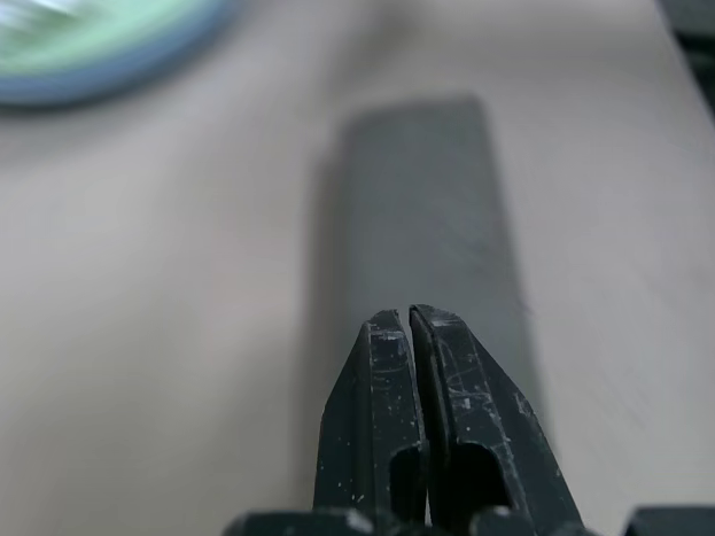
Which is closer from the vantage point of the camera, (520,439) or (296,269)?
(520,439)

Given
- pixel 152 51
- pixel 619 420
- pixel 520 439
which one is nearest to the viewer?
pixel 520 439

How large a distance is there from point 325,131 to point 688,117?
15.9cm

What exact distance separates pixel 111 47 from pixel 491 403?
235 millimetres

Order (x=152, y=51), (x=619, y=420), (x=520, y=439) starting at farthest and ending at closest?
(x=152, y=51)
(x=619, y=420)
(x=520, y=439)

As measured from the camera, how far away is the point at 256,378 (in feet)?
0.478

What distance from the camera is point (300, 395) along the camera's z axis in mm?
142

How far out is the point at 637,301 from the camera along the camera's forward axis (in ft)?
0.510

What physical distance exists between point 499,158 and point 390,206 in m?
0.050

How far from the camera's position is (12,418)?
145 millimetres

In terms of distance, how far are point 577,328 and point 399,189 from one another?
3.13 inches

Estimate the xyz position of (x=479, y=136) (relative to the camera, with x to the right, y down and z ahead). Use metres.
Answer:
(0.050, -0.054, 0.186)

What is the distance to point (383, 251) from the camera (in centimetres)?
16.0

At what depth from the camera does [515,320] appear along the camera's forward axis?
149mm

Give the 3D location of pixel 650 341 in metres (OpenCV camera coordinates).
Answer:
(0.099, 0.025, 0.149)

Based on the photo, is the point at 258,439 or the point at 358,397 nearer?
the point at 358,397

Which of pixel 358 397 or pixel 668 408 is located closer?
pixel 358 397

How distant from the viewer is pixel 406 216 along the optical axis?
166 mm

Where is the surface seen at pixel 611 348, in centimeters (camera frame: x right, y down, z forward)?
(8.4, 2.7, 14.8)

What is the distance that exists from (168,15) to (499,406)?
0.247 meters

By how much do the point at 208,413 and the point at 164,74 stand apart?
0.161 metres

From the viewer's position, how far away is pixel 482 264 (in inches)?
6.17

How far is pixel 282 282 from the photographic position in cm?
15.9
